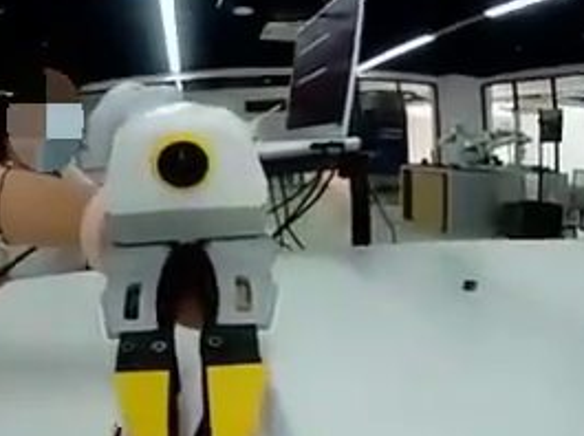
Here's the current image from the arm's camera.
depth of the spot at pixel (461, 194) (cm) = 468.0
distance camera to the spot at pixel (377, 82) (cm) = 597.7
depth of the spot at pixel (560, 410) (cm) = 22.8
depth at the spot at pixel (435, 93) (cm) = 610.6
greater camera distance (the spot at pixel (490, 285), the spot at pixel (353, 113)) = spot at pixel (353, 113)
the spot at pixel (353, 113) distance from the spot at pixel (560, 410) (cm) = 45.4
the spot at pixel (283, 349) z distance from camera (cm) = 31.9
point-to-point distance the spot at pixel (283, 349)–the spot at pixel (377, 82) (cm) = 608.8
